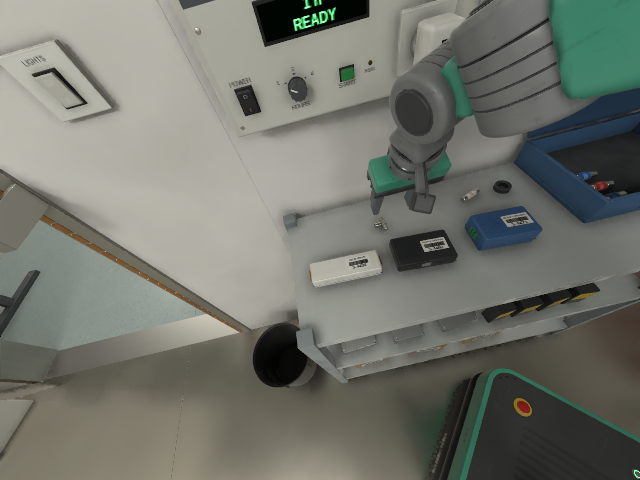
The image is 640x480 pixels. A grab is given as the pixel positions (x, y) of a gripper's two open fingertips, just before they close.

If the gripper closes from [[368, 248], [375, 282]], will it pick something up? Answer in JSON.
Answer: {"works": false, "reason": "off_balance"}

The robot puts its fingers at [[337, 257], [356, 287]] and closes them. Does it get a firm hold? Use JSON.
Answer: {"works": true}

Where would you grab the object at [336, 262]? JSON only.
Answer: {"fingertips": [[332, 257], [340, 291]]}

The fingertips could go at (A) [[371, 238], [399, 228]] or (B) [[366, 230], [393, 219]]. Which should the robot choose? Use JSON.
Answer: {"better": "B", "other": "slips"}

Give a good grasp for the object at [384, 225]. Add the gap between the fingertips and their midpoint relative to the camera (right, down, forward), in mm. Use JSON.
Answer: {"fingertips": [[369, 228], [390, 220]], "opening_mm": 55, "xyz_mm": [149, -38, 576]}

